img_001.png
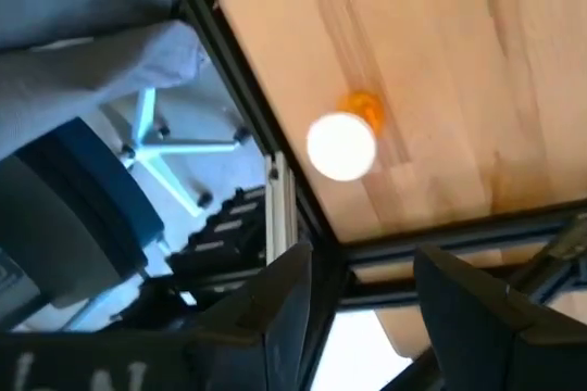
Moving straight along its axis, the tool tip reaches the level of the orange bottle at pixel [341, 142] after 11.8cm.
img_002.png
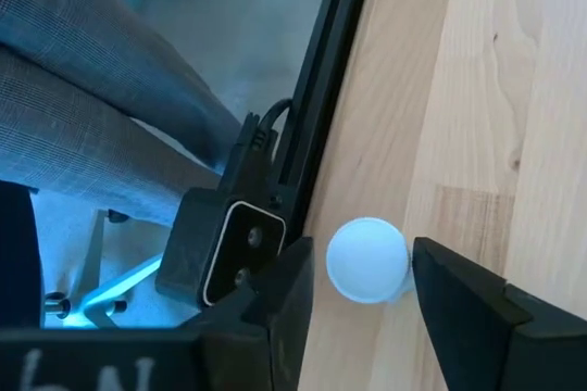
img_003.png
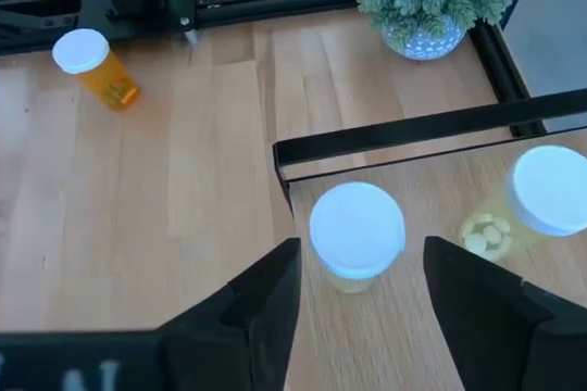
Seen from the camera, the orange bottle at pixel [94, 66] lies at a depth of 31.3cm.
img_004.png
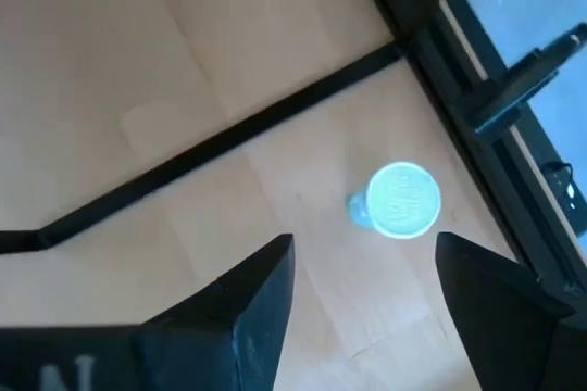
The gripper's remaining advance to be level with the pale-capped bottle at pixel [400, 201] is 1.5cm.
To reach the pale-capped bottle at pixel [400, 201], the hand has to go right.
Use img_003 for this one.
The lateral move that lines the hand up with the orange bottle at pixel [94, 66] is 23.0cm to the left.
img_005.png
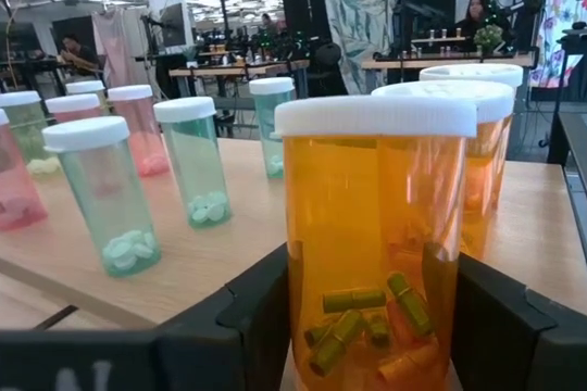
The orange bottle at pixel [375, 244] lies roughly 3.6cm from the fingertips.
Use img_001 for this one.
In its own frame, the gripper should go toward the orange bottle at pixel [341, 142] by 0.6cm to the left and 1.0cm up.
